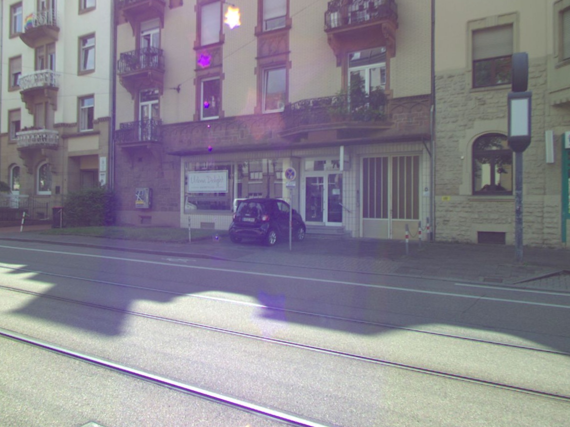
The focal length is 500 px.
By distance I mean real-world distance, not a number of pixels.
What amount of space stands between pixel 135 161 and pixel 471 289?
62.4 feet

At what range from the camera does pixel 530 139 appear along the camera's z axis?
504 inches

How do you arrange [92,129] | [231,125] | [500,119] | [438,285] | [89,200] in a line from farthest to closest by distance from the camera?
[92,129], [89,200], [231,125], [500,119], [438,285]

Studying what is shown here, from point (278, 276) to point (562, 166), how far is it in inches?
407

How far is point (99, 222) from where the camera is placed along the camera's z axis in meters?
24.5

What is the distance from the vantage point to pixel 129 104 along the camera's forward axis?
25.5 m

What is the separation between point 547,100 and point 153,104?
17.1 m

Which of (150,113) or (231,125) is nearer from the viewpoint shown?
(231,125)

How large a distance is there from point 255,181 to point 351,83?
10532 mm

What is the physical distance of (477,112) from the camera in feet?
58.0

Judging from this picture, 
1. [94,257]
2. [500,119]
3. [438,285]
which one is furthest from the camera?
[500,119]

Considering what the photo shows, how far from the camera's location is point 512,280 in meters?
11.8

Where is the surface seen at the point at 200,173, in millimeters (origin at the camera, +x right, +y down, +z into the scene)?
(-4809, -2192, 27908)

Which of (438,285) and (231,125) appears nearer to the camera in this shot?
(438,285)

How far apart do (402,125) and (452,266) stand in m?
6.95

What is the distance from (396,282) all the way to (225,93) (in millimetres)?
13871

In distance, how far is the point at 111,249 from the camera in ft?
53.0

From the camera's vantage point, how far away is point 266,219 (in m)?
16.5

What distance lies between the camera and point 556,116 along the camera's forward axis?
16587mm

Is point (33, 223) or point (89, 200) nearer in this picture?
point (89, 200)

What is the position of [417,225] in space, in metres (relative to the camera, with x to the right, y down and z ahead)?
(4.67, 0.40, 18.91)

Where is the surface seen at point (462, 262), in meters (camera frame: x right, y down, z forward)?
(4.54, 1.22, 13.94)

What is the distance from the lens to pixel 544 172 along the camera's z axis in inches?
662
